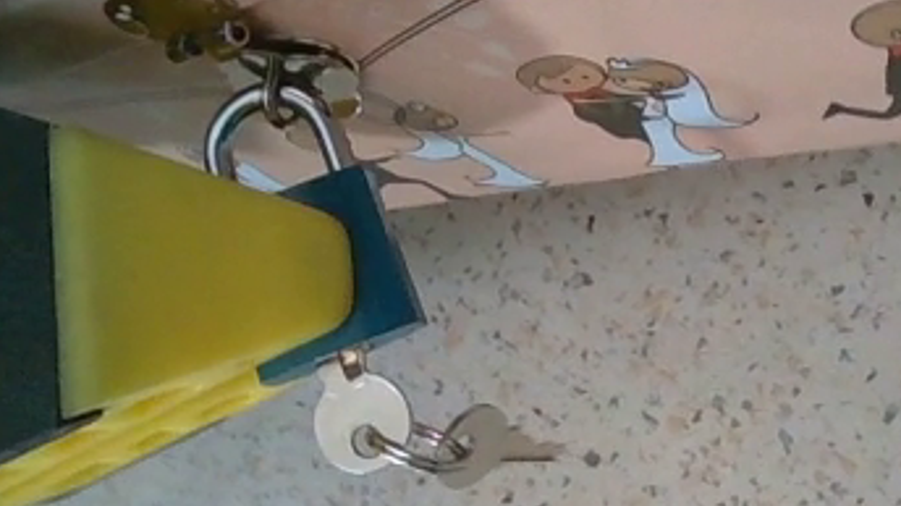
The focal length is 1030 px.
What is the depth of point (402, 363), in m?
0.241
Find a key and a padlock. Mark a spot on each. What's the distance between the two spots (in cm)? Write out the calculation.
Key: at (360, 402), depth ~ 14.3 cm
Padlock: at (388, 310), depth ~ 14.1 cm
Difference in the image plane ~ 1.3 cm
Depth difference = 14.3 - 14.1 = 0.2 cm
Total distance = sqrt(difference in the image plane**2 + depth difference**2) = sqrt(1.3**2 + 0.2**2) = 1.3 cm
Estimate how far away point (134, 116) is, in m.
0.170
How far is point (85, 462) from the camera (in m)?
0.144
